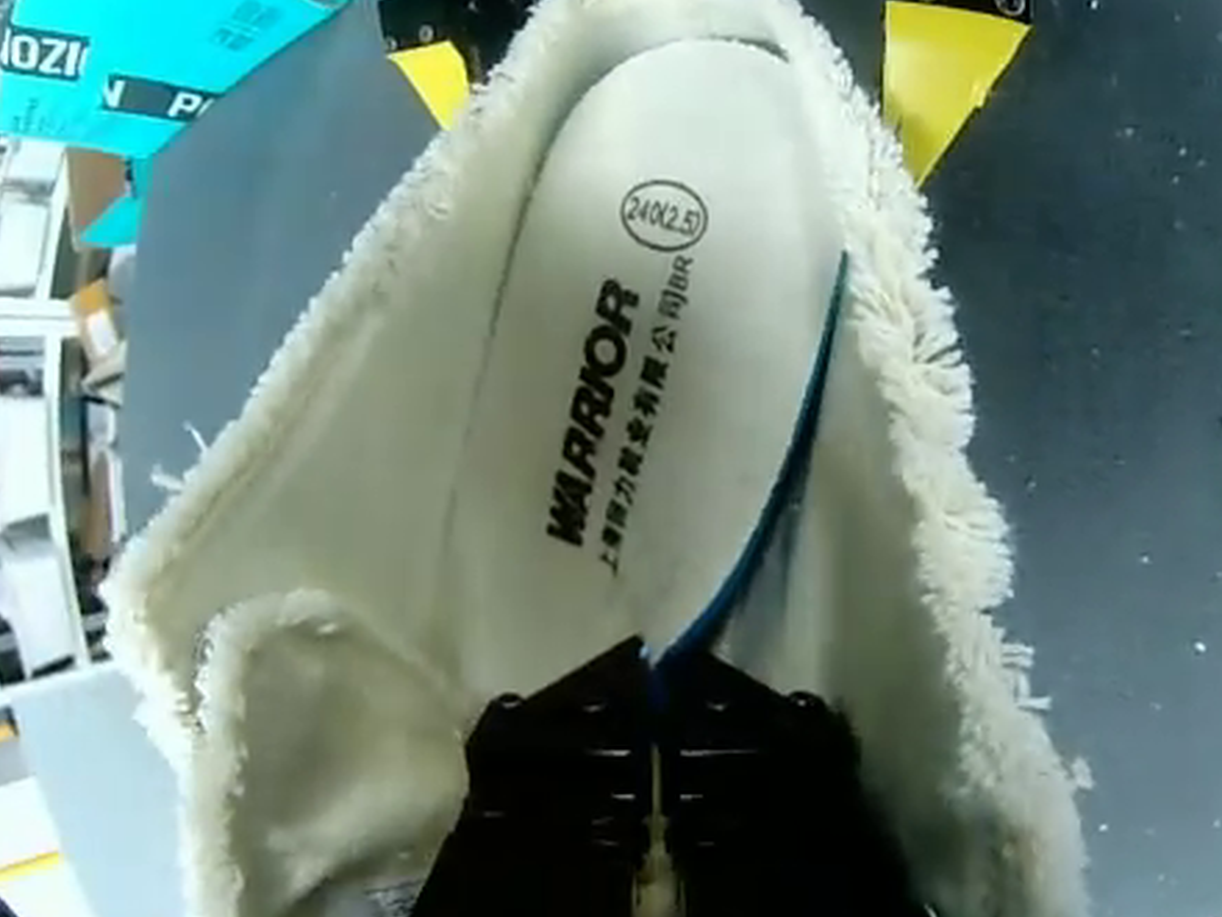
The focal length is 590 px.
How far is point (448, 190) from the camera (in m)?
0.076
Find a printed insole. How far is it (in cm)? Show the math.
Position in the image: (670, 293)
Opposite edges: (494, 338), (813, 411)
Size in pixels = √((813 − 494)² + (411 − 338)²) = 327 px
True size ≈ 5.5 cm
Depth = focal length × true size / size in pixels = 590 × 5.5 / 327 = 9.9 cm
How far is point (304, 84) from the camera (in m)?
0.190
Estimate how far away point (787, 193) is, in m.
0.086
